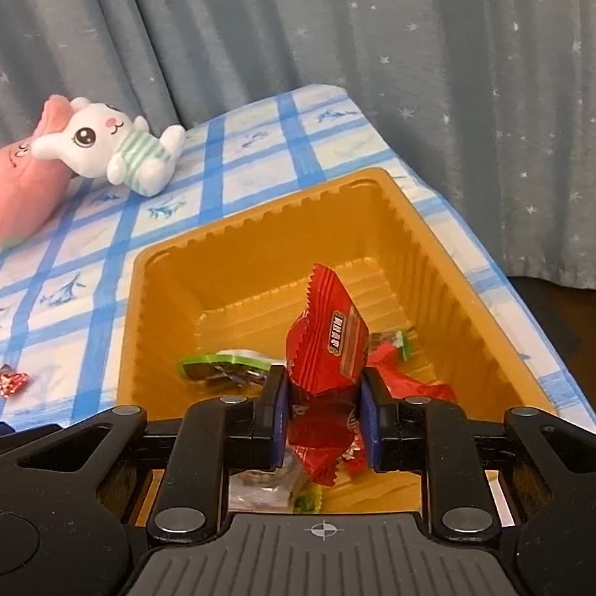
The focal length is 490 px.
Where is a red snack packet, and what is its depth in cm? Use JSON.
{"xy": [329, 333], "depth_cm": 13.1}
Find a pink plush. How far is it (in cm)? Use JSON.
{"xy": [20, 188], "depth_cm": 58.0}
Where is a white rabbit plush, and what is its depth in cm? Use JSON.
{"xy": [100, 140], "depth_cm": 55.8}
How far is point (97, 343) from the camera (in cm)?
41.6
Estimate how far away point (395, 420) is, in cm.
9.9
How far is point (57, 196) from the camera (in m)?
0.644
